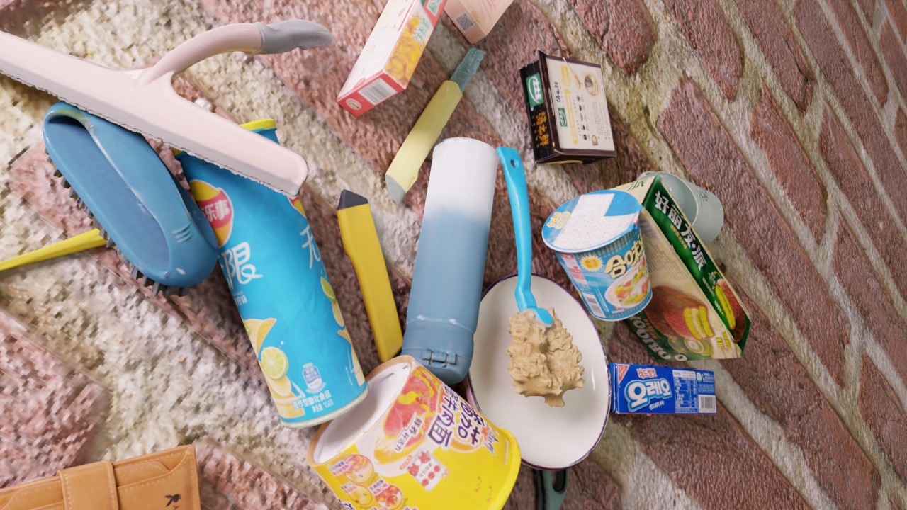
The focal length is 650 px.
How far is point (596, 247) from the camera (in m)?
0.61
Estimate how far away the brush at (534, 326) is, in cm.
61.3
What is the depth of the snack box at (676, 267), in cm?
75.5
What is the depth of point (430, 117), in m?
0.63
